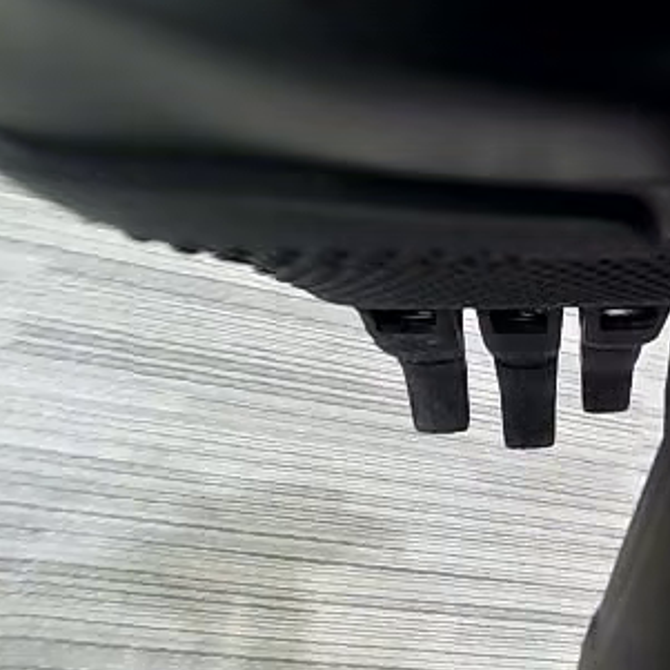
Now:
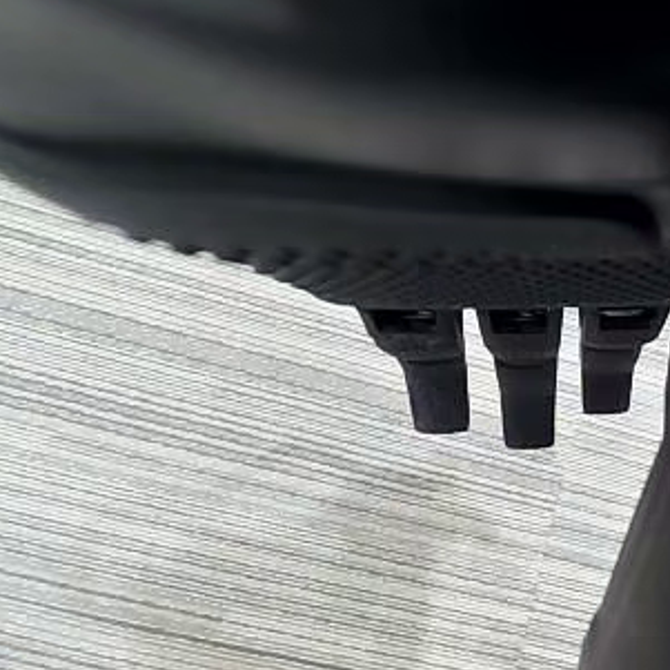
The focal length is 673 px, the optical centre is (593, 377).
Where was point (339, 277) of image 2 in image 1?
on the gripper
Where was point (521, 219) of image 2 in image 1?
on the gripper
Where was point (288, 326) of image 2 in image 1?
hidden
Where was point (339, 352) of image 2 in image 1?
hidden
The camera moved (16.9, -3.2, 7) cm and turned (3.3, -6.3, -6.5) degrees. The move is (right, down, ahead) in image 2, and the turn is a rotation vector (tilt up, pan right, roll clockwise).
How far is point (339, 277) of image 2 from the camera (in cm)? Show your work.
In image 1: it moves with the camera, so can't triangulate
Estimated depth ≈ 7.9 cm
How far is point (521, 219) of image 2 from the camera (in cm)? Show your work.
In image 1: it moves with the camera, so can't triangulate
Estimated depth ≈ 6.3 cm
